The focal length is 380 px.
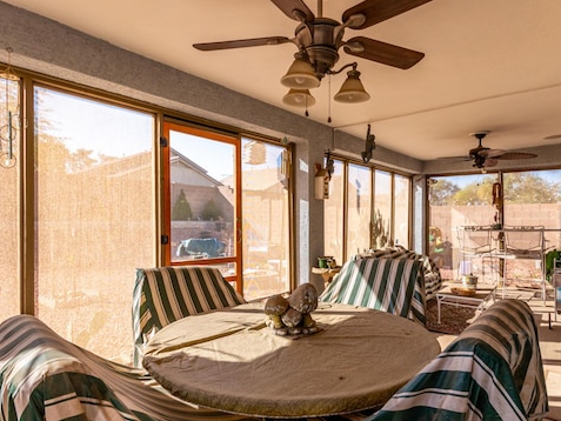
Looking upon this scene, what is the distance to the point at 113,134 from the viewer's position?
118 inches

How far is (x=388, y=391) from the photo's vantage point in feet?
3.89

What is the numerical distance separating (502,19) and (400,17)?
2.12ft

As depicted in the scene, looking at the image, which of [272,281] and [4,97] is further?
[272,281]

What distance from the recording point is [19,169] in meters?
2.42

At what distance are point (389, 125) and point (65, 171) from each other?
3.95 meters

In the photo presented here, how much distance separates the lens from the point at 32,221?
246 cm

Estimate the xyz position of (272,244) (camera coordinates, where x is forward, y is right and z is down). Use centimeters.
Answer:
(443, -9, 39)

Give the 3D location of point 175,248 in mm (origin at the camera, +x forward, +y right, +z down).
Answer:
(3372, -920, 338)

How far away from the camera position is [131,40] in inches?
105

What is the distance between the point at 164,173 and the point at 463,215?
6487mm

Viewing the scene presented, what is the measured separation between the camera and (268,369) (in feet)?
4.40

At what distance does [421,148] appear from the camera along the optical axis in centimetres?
675

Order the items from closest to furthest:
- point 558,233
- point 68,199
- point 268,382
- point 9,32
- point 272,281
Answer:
1. point 268,382
2. point 9,32
3. point 68,199
4. point 272,281
5. point 558,233

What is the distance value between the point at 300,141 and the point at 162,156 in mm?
1952

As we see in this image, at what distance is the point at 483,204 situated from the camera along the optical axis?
7461mm

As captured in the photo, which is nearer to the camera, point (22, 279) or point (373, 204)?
point (22, 279)

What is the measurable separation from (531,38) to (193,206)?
2.92m

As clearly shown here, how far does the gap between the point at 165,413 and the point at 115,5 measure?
218 cm

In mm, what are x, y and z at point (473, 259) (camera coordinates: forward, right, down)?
(7452, 3775, 959)

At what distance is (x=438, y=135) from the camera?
574 centimetres

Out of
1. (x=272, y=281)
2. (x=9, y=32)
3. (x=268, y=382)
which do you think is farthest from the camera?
(x=272, y=281)

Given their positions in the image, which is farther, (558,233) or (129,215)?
(558,233)
